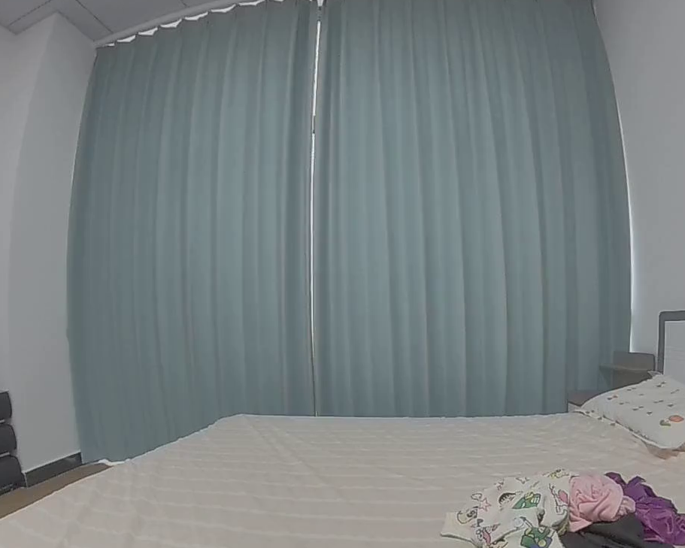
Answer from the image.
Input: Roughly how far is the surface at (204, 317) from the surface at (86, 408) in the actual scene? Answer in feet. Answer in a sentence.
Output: In the real scene, the surface at (204, 317) and the surface at (86, 408) are separated by 3.5 ft, point to point.
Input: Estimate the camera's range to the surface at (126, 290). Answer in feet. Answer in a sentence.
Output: The surface at (126, 290) has a depth from the camera of 7.4 ft.
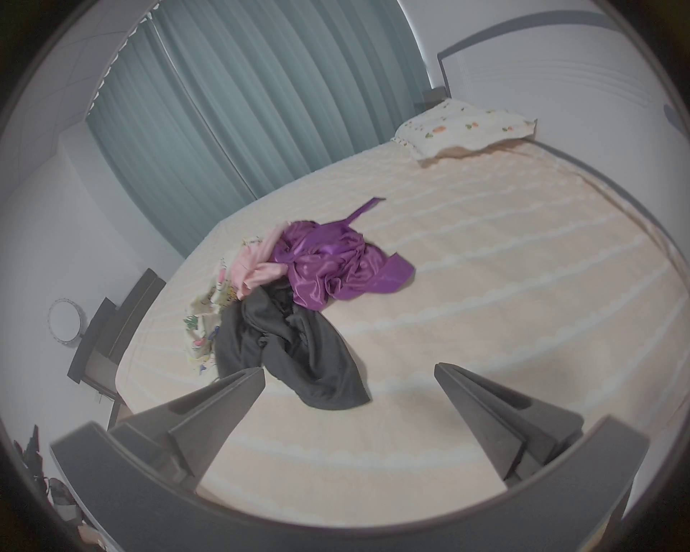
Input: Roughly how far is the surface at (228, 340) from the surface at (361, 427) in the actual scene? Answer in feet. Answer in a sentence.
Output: In the real scene, the surface at (228, 340) and the surface at (361, 427) are separated by 0.8 ft, point to point.
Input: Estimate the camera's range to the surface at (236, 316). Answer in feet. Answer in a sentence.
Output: The surface at (236, 316) has a depth from the camera of 1.0 ft.
